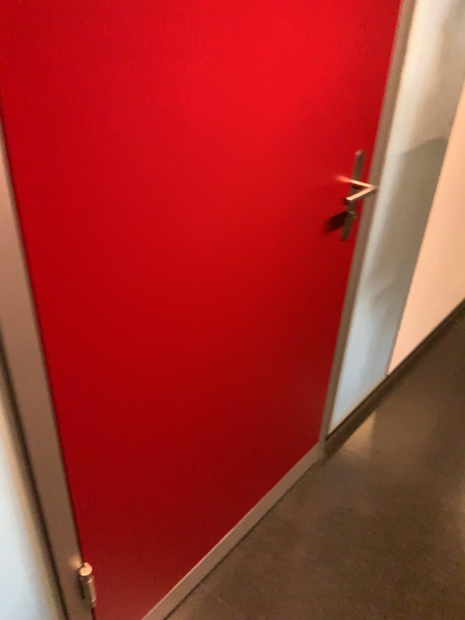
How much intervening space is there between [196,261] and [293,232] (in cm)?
31

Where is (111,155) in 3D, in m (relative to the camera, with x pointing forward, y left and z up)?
(0.70, 0.16, 0.20)

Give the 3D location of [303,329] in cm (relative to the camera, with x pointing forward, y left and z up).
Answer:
(140, -19, -7)

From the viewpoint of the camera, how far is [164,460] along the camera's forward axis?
111 centimetres

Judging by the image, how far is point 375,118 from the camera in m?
1.24

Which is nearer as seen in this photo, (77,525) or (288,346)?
(77,525)

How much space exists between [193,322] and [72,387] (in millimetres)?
271

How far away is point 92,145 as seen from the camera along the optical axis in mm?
673

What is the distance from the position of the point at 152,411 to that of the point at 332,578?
0.90m

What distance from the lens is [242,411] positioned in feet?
4.29

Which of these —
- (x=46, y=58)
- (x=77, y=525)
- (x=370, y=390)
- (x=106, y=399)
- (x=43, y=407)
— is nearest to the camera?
(x=46, y=58)

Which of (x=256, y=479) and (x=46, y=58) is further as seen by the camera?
(x=256, y=479)

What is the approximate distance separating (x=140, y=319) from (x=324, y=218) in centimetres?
58

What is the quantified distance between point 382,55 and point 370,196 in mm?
367

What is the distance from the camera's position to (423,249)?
1980mm

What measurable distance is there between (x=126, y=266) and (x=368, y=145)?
745 mm

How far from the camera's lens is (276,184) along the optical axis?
1.03 meters

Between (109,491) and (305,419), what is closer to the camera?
(109,491)

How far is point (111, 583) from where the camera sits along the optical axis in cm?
113

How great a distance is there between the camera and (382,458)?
191cm

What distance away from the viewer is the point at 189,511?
4.25ft

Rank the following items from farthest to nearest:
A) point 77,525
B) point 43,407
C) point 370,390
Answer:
point 370,390
point 77,525
point 43,407

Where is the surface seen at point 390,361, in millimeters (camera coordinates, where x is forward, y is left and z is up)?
(2273, -694, -252)
